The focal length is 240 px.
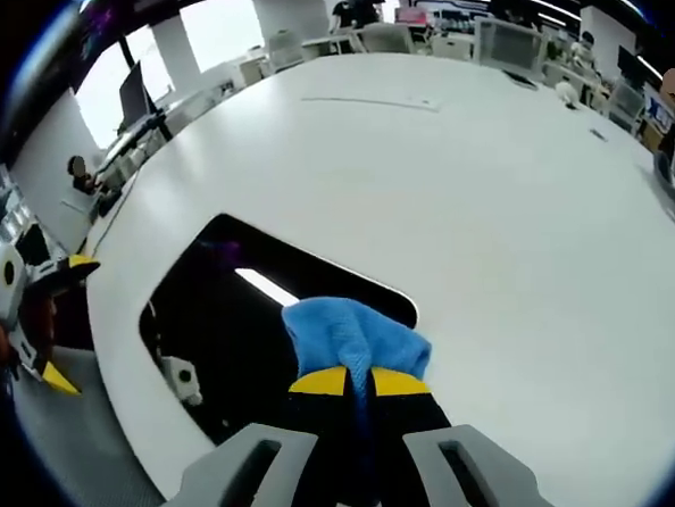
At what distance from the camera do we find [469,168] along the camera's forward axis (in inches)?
8.42

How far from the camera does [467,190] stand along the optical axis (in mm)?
197

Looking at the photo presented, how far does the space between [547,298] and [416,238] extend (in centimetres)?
11.6

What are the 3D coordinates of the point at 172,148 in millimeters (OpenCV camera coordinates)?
(-462, -295, 505)

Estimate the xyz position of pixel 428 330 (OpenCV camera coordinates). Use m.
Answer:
(0.057, 0.048, 0.137)

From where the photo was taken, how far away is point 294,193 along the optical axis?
0.781 ft

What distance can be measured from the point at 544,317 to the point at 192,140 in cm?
70.7

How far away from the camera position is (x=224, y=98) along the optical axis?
11.767 feet

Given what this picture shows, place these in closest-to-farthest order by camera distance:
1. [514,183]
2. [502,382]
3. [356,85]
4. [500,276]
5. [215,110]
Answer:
[502,382]
[500,276]
[514,183]
[356,85]
[215,110]

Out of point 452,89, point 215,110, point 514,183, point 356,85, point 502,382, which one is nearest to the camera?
point 502,382

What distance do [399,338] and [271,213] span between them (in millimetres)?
170

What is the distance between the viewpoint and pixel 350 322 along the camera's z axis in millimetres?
125

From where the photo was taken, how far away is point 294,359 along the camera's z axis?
138mm

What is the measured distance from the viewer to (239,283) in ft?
0.59

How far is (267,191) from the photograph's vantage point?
0.25 metres

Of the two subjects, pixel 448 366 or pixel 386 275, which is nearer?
pixel 448 366

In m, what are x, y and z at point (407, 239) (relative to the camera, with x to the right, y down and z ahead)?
(0.054, -0.011, 0.179)

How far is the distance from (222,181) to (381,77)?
0.45 metres

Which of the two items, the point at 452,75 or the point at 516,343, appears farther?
the point at 452,75

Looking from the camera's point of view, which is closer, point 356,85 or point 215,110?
point 356,85

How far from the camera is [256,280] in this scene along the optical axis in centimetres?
17.9

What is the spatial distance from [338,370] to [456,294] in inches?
3.74

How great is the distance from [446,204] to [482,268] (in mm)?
69
